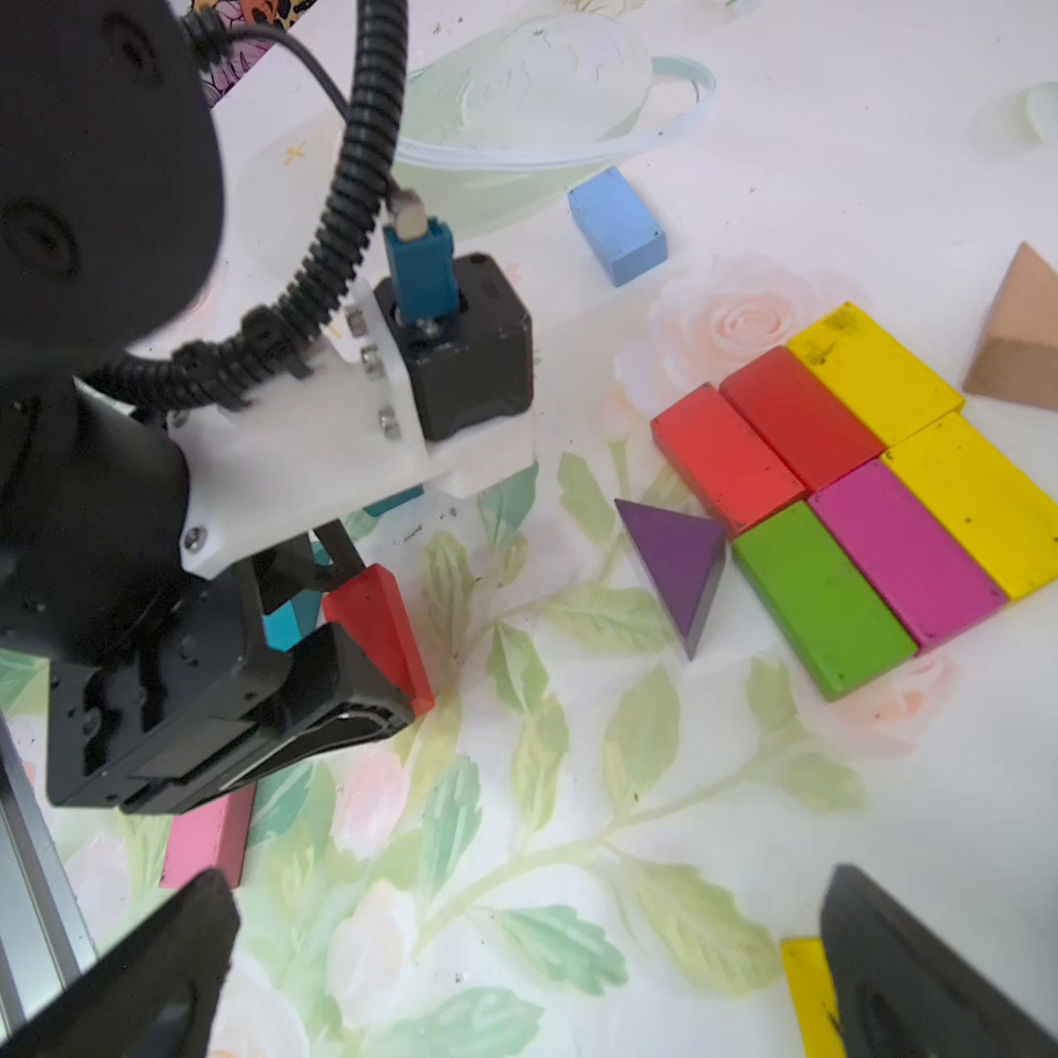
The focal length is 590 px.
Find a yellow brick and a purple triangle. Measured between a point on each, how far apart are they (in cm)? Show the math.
Yellow brick: pixel (997, 513), depth ≈ 19.1 cm
Purple triangle: pixel (679, 543), depth ≈ 20.6 cm
Offset in the image plane ≈ 9.9 cm
Depth offset = 20.6 − 19.1 = 1.5 cm
Distance = √(offset in the image plane² + depth offset²) = √(9.9² + 1.5²) = 10.0 cm
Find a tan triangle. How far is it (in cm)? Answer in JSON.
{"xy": [1056, 362], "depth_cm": 19.7}
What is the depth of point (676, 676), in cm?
21.8
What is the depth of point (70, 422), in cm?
12.2
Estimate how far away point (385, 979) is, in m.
0.213
